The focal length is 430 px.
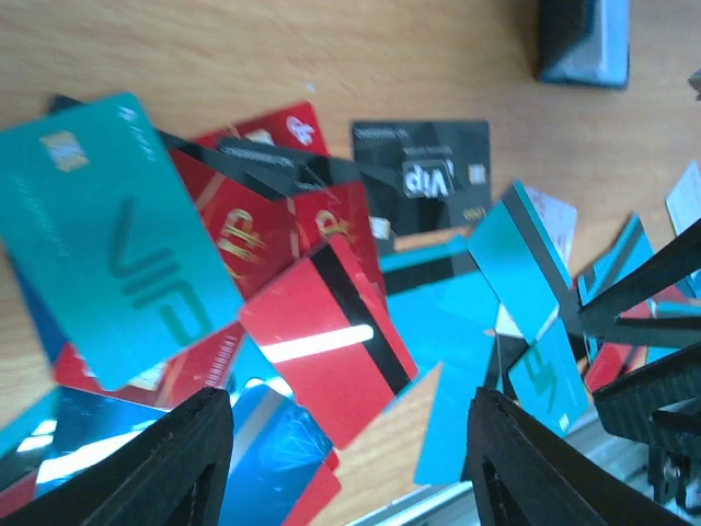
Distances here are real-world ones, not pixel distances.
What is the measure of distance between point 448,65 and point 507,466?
0.185m

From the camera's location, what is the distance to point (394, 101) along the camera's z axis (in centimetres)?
19.2

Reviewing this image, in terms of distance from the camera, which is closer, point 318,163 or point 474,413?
point 474,413

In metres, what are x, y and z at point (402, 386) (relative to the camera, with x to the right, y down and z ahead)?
(0.027, 0.061, 0.208)

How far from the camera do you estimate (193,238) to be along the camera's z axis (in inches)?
5.95

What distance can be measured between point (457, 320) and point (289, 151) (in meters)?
0.123

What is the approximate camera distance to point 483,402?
90mm

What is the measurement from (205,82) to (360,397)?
14.4 centimetres

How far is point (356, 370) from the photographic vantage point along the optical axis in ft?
0.629

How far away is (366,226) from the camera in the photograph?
18.9 centimetres

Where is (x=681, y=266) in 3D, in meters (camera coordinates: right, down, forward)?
(0.136, 0.003, 0.172)

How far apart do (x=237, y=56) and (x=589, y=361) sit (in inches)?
11.36

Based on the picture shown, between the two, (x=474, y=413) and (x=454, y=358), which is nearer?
(x=474, y=413)

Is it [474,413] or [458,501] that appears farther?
[458,501]

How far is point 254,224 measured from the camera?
0.163 metres

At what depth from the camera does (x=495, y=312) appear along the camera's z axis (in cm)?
24.0

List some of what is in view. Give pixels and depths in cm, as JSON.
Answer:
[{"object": "holder", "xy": [584, 42], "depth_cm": 21.9}, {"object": "teal VIP card", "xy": [115, 241], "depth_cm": 13.9}, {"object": "red striped card", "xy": [323, 340], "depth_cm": 18.1}, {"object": "black VIP card", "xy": [422, 175], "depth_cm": 20.4}]

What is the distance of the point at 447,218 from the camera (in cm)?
21.4
